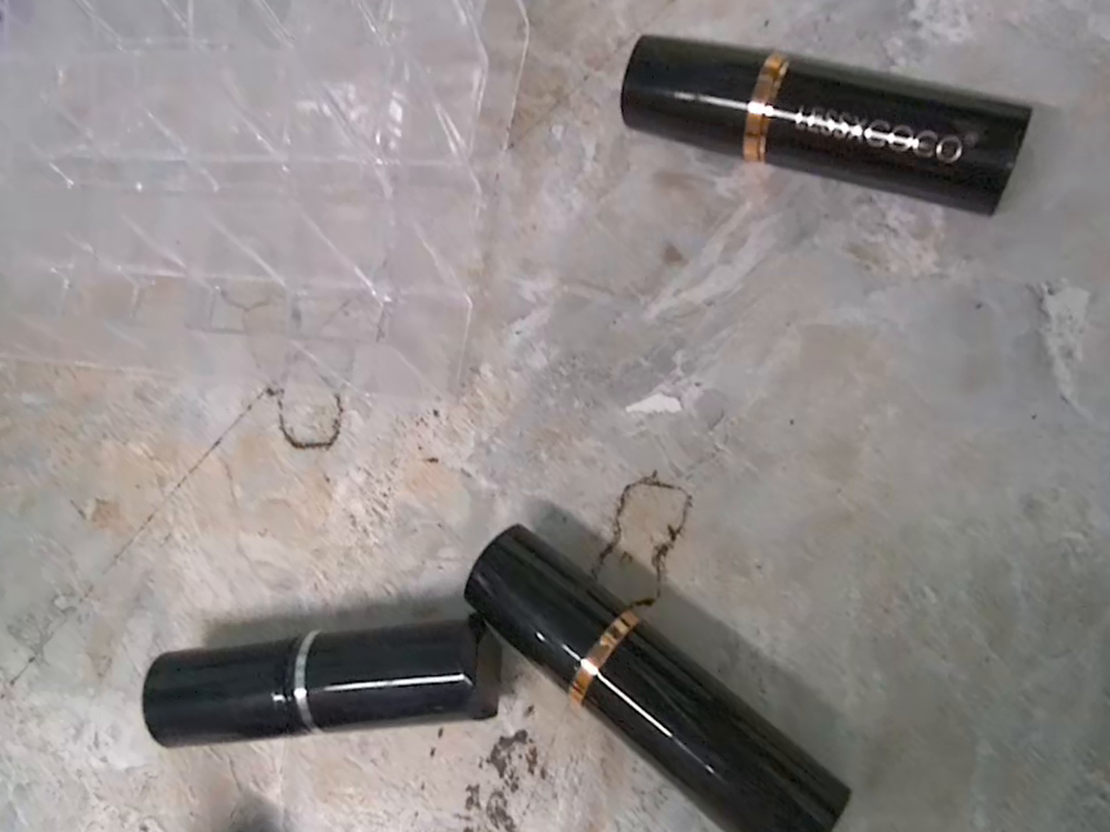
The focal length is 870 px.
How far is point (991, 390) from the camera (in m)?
0.157
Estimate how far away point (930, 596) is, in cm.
15.7
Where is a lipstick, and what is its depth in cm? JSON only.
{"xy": [875, 130], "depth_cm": 15.6}
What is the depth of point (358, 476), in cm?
19.0
